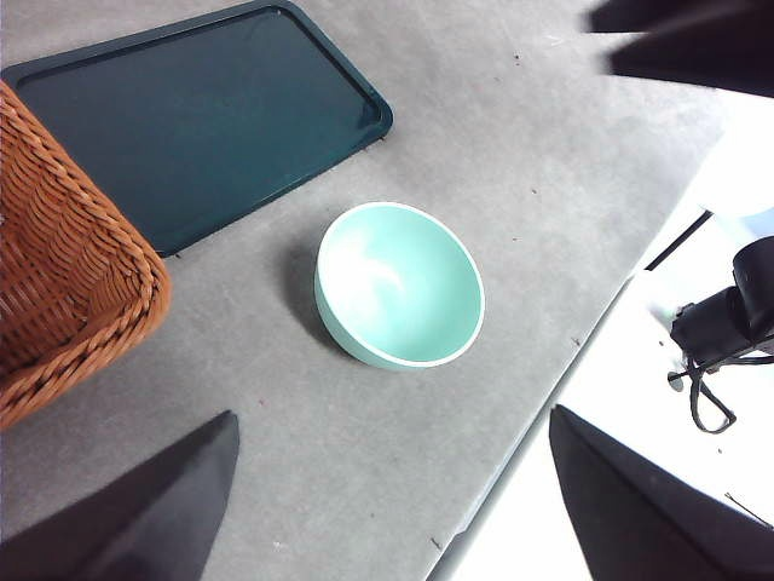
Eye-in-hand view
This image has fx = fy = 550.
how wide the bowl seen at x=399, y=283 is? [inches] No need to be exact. 5 inches
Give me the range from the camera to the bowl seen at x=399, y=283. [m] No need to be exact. 0.43 meters
